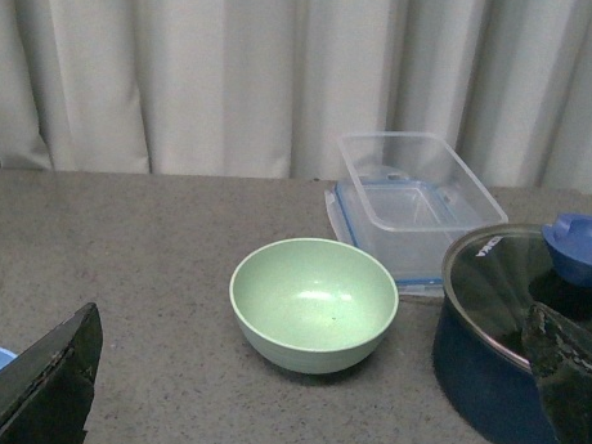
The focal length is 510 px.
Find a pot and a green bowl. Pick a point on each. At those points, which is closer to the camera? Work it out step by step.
Pot: pixel (475, 355), depth ≈ 34.1 cm
Green bowl: pixel (313, 300), depth ≈ 47.5 cm
Compare the depths: 34.1 < 47.5
Closer to the camera: pot
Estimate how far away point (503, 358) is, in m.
0.317
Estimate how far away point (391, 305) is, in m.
0.408
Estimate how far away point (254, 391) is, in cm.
39.8
